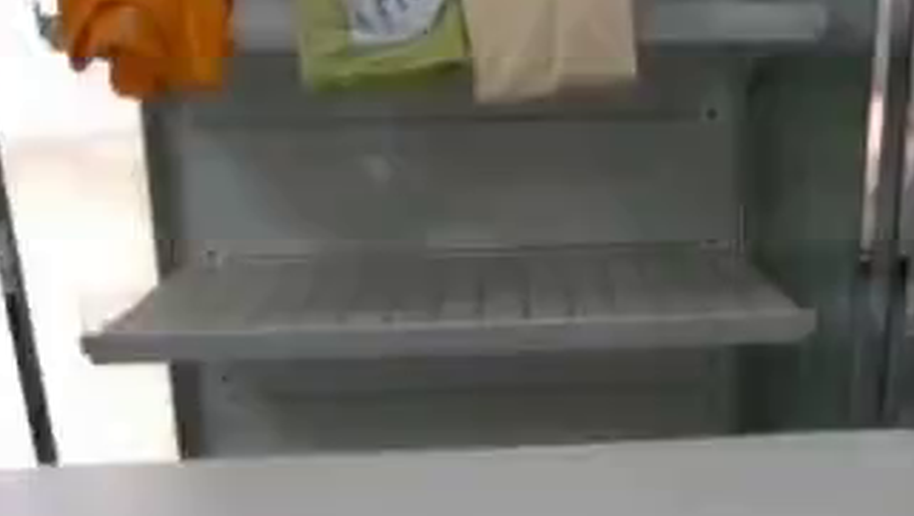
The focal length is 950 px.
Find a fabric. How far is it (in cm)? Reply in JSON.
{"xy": [548, 1], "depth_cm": 105.9}
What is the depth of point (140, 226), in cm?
166.3
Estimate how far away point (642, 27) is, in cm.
107.9
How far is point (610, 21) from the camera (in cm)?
106.6
